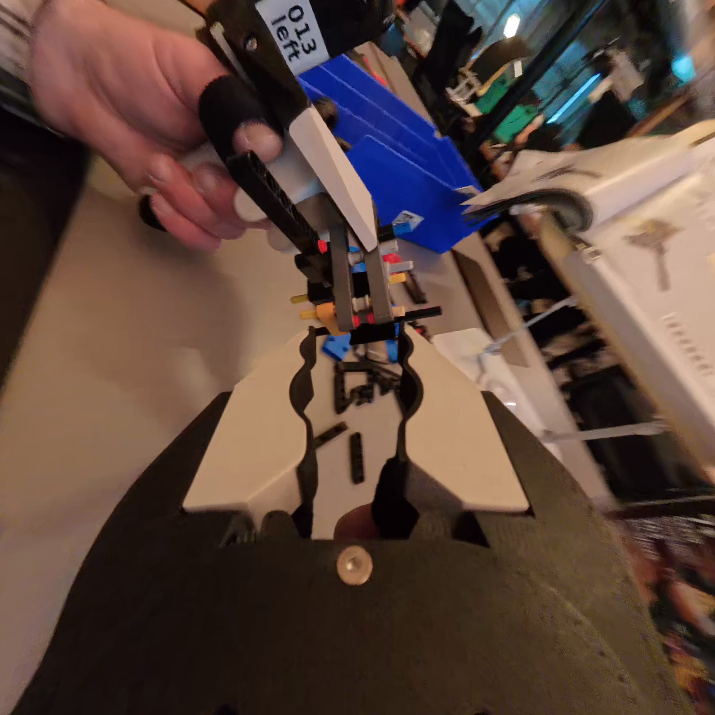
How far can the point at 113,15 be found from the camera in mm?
150

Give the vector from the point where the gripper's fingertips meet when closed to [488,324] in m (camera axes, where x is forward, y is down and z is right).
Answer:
(0.364, -0.042, 0.226)

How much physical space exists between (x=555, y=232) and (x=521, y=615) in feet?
1.138

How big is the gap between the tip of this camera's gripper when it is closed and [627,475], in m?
1.400

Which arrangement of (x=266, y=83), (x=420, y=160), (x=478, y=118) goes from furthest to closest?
1. (x=478, y=118)
2. (x=420, y=160)
3. (x=266, y=83)

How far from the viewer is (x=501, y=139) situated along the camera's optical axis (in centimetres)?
234.9

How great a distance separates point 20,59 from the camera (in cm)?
15.5

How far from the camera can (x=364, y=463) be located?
242 mm

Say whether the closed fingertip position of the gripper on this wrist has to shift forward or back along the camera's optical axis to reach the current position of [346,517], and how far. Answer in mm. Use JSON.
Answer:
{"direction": "forward", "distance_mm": 57}

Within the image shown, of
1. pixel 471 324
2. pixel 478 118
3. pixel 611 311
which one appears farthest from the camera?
pixel 478 118

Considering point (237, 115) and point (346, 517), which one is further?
point (346, 517)

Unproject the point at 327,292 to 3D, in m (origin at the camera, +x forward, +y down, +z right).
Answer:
(0.161, -0.035, -0.016)

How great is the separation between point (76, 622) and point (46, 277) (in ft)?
0.692

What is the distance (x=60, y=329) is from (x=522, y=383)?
54.2 cm

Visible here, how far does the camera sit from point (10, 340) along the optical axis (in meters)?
0.147

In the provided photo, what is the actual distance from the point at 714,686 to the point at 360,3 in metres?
0.468

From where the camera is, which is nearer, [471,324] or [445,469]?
[445,469]

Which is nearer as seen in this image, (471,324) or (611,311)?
(611,311)

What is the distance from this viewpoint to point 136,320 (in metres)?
0.194

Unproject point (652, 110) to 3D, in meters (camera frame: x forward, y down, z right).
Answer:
(4.923, -4.055, 4.837)

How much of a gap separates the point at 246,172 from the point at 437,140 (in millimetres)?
598

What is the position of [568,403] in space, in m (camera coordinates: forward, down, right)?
(1.294, 0.198, 0.908)

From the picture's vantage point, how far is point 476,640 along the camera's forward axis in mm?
42

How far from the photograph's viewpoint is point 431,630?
43mm

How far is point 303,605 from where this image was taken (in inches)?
1.76

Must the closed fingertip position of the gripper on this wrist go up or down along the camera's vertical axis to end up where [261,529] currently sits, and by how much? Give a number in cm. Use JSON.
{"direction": "down", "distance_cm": 5.2}

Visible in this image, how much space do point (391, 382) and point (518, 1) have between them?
7.965 metres
